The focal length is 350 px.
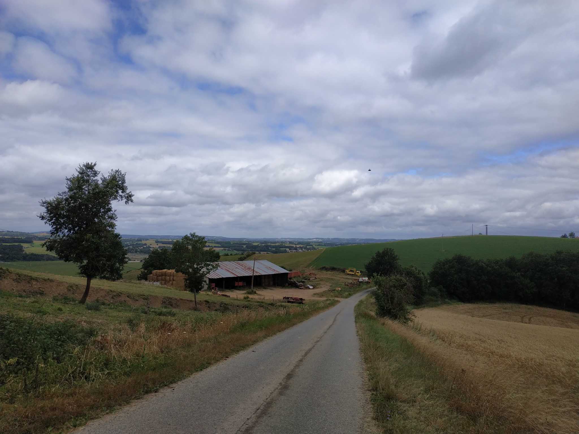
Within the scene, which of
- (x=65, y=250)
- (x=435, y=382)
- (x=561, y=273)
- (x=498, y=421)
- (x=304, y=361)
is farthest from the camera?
(x=561, y=273)

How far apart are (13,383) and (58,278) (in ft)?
102

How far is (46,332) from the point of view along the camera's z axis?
8.72 meters

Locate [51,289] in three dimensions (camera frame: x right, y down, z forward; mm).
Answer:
(-18834, 5748, 27469)

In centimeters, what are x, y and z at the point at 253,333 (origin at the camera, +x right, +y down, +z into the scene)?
(-153, 491, 1458)

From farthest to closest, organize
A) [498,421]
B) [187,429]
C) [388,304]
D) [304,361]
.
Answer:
1. [388,304]
2. [304,361]
3. [498,421]
4. [187,429]

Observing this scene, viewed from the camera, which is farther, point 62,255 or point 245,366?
point 62,255

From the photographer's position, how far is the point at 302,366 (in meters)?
10.0

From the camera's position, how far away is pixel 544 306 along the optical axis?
64.4 metres

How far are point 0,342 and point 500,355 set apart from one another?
20.1 meters

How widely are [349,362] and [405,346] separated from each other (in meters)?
4.39

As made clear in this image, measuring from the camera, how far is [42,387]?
6.28 m

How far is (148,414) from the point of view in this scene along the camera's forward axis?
5.69m

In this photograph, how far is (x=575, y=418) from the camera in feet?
29.9

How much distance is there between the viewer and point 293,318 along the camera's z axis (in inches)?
921

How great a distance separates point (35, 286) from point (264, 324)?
2010 cm

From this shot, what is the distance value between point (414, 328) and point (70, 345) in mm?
23335

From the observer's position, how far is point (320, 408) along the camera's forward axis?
6535 mm

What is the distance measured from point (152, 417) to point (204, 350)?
15.9ft

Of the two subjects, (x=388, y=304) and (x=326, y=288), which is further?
(x=326, y=288)

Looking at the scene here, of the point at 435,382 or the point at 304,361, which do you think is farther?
the point at 304,361

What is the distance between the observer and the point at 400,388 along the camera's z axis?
780cm

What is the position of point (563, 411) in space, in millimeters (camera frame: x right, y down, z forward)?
(7049, 5018, 8922)
